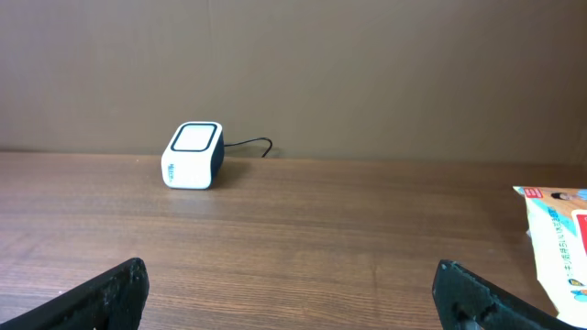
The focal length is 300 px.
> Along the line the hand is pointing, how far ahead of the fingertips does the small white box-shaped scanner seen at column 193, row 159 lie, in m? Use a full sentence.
The along-axis distance from the fingertips to the small white box-shaped scanner seen at column 193, row 159 works out to 0.39 meters.
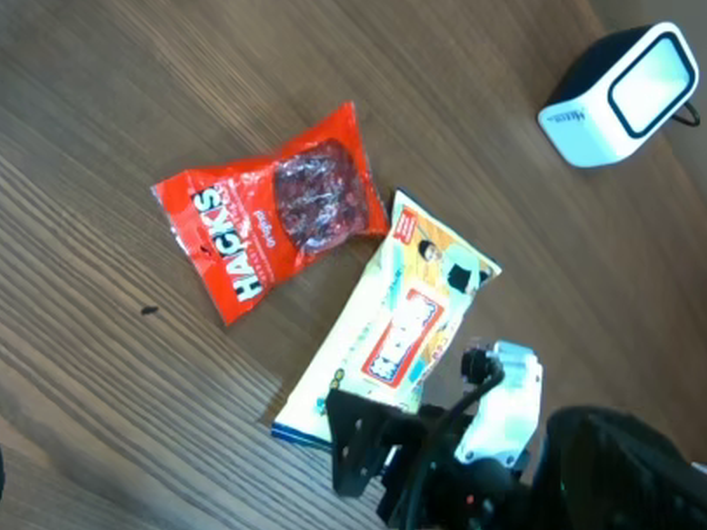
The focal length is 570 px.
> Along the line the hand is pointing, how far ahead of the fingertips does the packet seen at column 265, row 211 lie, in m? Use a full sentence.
The along-axis distance from the fingertips to the packet seen at column 265, row 211 works out to 0.31 meters.
